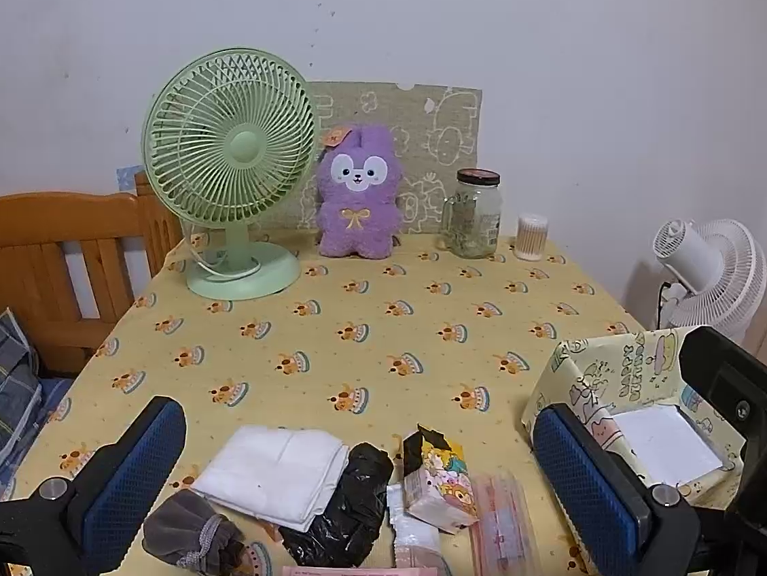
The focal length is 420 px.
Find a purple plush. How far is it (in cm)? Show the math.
Pixel: (359, 174)
Edges: (320, 192), (397, 192)
Size in pixels = 397 − 320 = 77 px
Real size ≈ 12.3 cm
Distance from the camera = focal length × real size / size in pixels = 420 × 12.3 / 77 = 67.1 cm
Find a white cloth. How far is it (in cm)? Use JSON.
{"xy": [276, 475], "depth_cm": 24.1}
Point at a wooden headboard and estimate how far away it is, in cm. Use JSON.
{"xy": [8, 242], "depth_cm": 69.8}
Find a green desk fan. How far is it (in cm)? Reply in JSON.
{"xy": [231, 131], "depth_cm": 41.3}
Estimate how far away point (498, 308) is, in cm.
53.1
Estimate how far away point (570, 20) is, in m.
0.605
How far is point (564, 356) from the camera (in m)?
0.273
